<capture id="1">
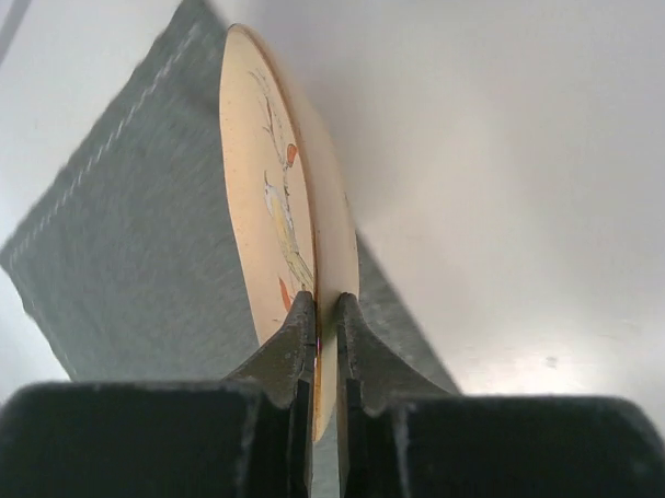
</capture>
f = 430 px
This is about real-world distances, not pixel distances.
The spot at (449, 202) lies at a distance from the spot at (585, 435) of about 239 mm.
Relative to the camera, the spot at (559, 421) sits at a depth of 33 mm.
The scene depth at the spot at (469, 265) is 267 mm.
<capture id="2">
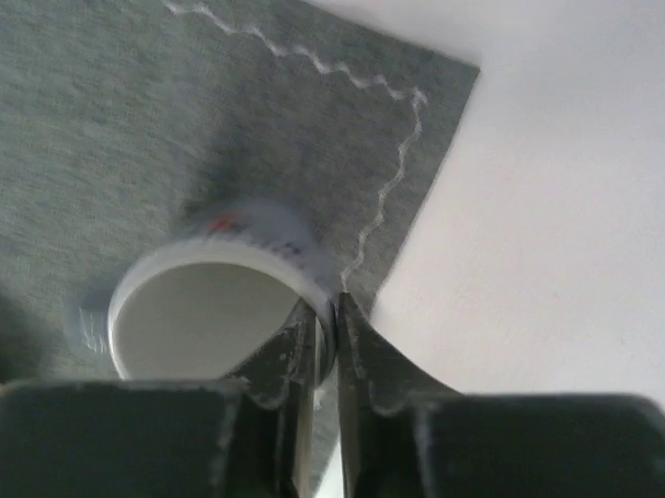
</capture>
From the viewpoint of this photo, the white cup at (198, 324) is 169 mm away.
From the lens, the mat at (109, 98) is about 187 mm away.
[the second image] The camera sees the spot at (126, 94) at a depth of 186 mm.
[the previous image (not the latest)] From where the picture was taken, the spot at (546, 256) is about 244 mm away.
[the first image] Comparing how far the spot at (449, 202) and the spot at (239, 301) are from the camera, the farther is the spot at (239, 301).
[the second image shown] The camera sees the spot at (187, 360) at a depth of 159 mm.
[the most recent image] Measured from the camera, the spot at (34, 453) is 31 mm away.
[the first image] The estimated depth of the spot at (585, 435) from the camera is 32 mm.
